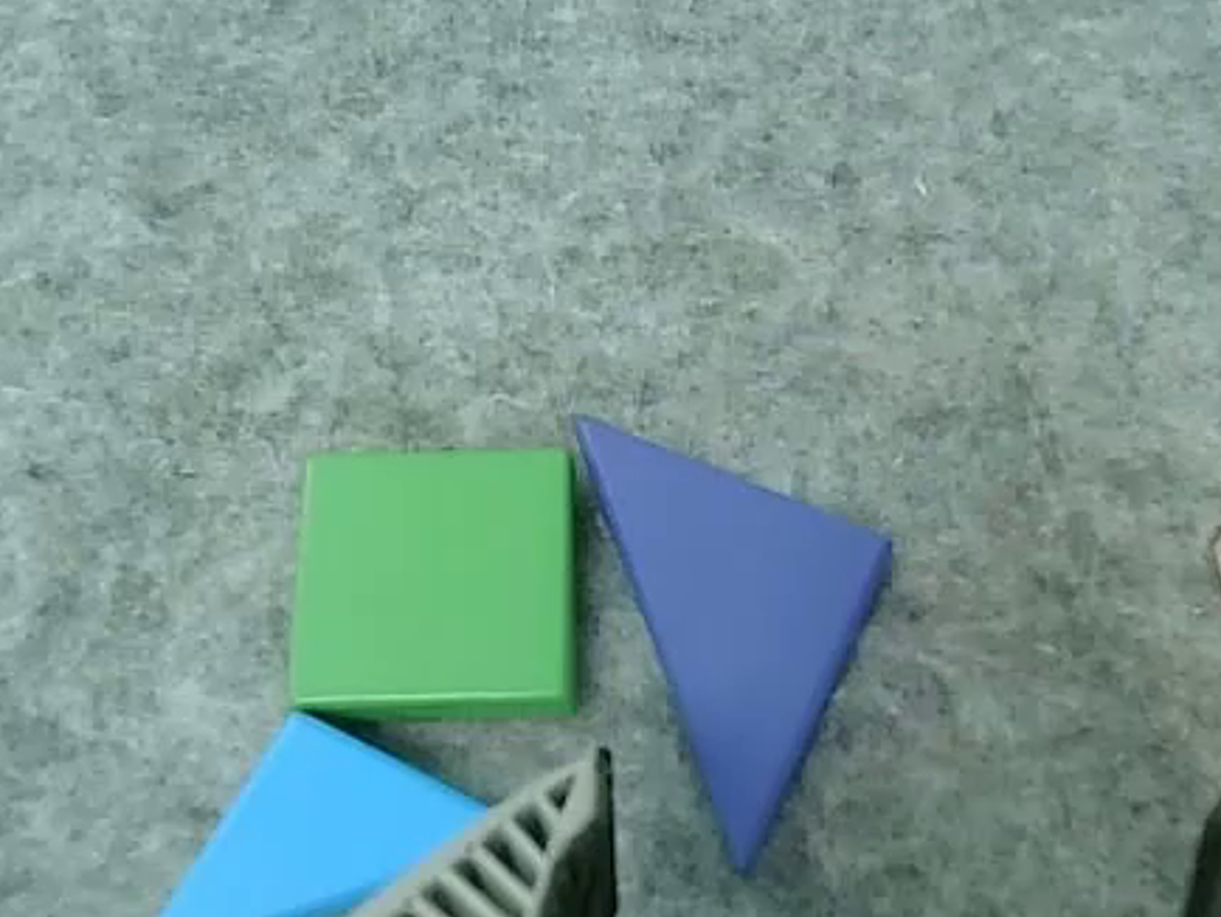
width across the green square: 35 mm.
